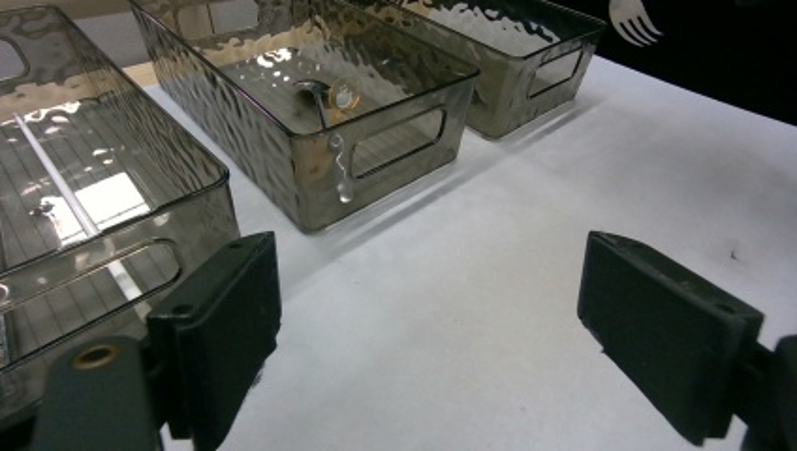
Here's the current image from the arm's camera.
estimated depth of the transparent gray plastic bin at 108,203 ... 10.5 in
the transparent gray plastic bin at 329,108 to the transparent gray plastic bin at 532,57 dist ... 6.9 in
